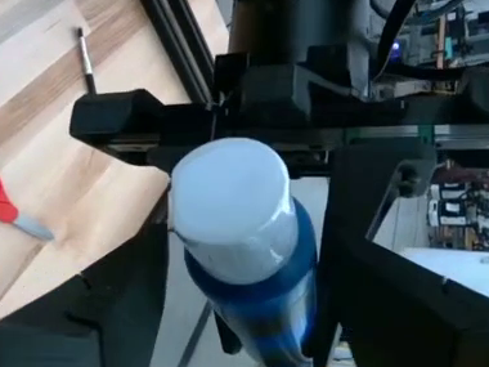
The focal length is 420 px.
distance camera the blue bottle seen at column 250, row 245
I need it in cm. Leave out the unit.
8.7
